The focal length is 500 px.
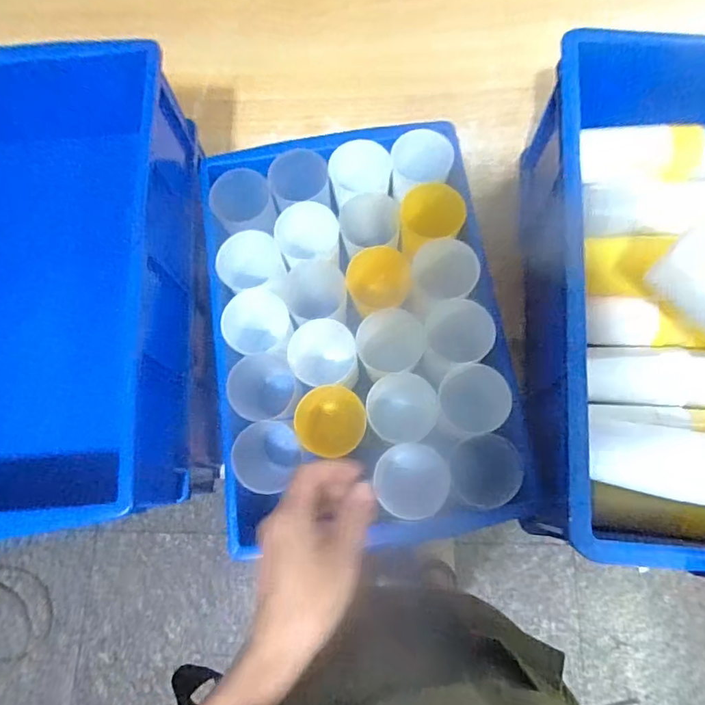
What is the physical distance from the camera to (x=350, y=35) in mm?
671

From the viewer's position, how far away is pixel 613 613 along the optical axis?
1.16 m

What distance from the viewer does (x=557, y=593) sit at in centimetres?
118.2

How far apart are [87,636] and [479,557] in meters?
0.96

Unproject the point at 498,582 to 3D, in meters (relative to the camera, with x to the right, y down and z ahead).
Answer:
(0.360, 0.567, 1.228)

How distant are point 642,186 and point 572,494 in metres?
0.32

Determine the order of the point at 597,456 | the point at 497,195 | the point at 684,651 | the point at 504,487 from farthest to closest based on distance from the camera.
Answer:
1. the point at 684,651
2. the point at 497,195
3. the point at 597,456
4. the point at 504,487

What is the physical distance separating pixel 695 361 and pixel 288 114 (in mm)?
558

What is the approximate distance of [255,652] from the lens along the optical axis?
0.29 metres

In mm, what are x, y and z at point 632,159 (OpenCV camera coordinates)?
(277, -190, 494)

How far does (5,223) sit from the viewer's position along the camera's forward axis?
0.49 m

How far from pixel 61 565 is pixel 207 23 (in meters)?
1.22

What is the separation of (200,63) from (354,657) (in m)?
0.71

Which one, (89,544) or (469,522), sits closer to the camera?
(469,522)

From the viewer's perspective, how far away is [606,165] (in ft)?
1.60

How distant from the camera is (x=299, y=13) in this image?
2.248 feet

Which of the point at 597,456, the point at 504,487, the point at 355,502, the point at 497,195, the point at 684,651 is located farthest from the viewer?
the point at 684,651

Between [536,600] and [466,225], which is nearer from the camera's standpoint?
[466,225]

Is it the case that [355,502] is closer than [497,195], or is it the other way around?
[355,502]

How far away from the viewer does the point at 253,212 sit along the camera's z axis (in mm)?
519

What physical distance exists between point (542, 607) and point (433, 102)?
3.669ft

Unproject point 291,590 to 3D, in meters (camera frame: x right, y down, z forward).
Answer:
(-0.036, 0.141, 0.297)

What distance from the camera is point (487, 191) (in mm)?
612
